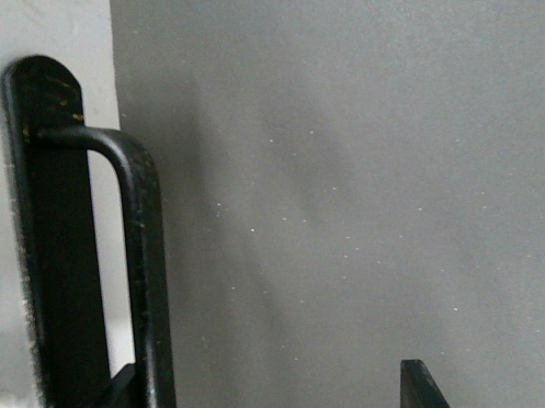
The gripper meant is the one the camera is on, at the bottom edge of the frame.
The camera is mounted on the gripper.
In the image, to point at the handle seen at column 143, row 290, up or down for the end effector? Up
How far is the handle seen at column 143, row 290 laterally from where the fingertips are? Left by 0.039m
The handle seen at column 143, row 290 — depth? 0.130m
